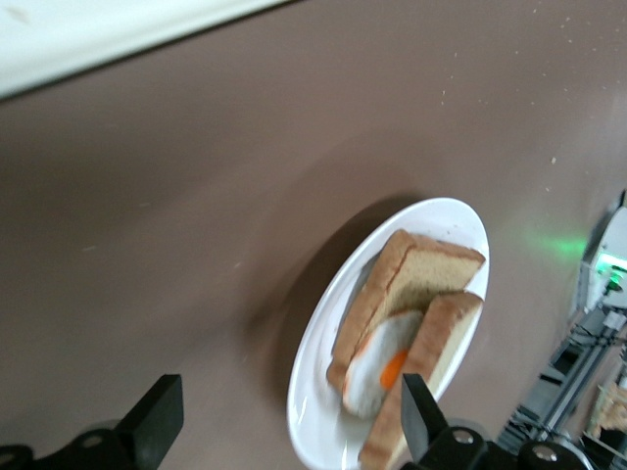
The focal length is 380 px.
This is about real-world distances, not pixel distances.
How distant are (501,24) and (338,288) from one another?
0.831 ft

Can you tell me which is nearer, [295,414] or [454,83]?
[295,414]

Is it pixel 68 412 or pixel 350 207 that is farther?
pixel 350 207

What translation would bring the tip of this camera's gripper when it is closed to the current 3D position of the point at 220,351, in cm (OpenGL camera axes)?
(-4.4, -0.2, -5.3)

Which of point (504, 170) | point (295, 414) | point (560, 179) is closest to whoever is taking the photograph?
point (295, 414)

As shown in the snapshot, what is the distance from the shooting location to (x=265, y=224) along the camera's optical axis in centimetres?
21.3

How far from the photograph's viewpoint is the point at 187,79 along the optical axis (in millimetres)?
165

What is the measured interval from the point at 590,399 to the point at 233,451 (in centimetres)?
157.2

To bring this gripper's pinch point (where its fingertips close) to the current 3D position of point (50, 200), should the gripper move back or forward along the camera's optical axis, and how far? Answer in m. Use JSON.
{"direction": "back", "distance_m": 0.019}

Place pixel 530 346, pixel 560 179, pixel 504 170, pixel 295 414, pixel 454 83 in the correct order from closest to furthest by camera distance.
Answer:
1. pixel 295 414
2. pixel 454 83
3. pixel 504 170
4. pixel 560 179
5. pixel 530 346

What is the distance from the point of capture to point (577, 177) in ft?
1.750

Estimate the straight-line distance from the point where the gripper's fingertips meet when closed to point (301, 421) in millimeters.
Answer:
102

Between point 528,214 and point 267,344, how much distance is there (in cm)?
37.0

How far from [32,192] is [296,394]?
17.2 cm

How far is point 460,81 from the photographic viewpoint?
0.290m

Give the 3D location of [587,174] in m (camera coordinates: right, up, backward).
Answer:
(0.402, 0.096, -0.559)

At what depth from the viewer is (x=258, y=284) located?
0.724ft

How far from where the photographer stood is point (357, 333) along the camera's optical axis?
25.2cm

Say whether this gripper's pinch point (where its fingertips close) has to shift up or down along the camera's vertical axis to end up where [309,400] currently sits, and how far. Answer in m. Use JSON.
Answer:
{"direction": "down", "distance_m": 0.046}

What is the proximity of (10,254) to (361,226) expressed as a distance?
0.193 meters

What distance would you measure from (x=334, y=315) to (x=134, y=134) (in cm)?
16.1

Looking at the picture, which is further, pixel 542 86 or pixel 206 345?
pixel 542 86

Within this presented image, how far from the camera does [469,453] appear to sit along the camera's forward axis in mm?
97

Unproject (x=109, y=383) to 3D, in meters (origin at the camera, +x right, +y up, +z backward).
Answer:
(-0.099, -0.069, -0.180)

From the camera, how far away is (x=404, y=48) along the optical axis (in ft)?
0.795

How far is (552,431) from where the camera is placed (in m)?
1.179

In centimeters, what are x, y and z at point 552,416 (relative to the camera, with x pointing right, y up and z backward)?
(75.6, -57.0, -120.7)
